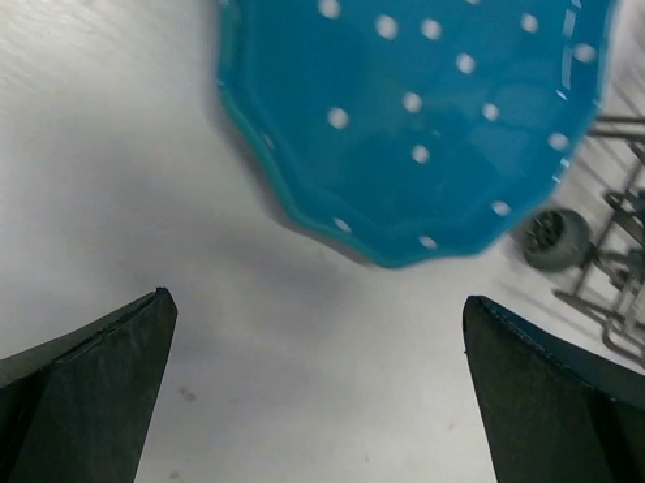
estimated depth of the plate @ [417, 83] (m): 0.219
measured depth of the surface at [86, 231] (m): 0.186
the small rack wheel @ [557, 240] depth from viewpoint (m): 0.252
the surface at [499, 123] depth (m): 0.244
